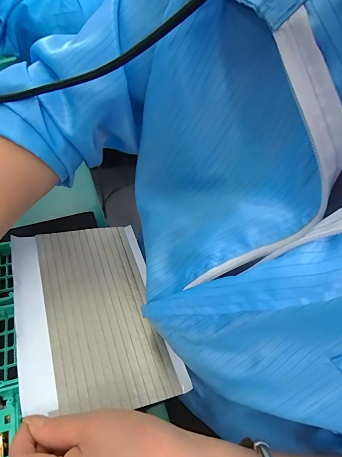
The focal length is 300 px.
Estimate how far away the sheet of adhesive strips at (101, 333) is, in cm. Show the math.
Edges: (95, 228), (95, 410)
Physical size ≈ 18.4 cm
Size in pixels = 410 - 228 = 182 px
Depth = focal length * physical size / size in pixels = 300 * 18.4 / 182 = 30.3 cm
